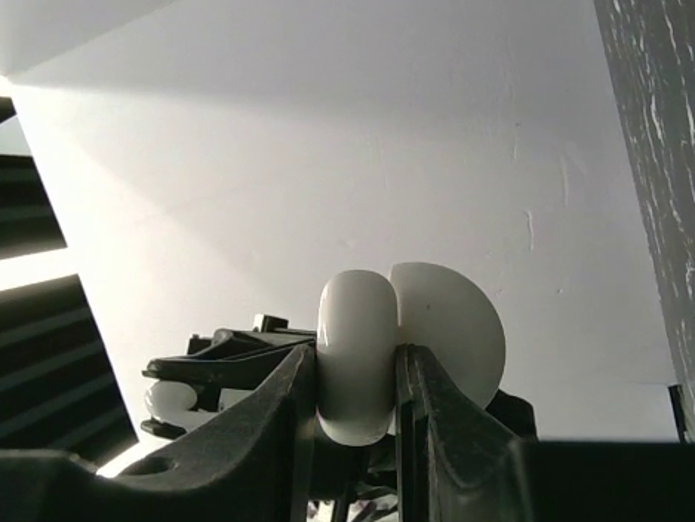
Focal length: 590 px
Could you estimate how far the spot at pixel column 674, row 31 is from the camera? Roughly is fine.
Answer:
35 centimetres from the camera.
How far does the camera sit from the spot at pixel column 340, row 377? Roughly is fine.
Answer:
Depth: 13 centimetres.
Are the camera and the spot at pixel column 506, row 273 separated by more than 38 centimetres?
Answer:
Yes
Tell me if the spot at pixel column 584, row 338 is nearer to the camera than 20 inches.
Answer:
No
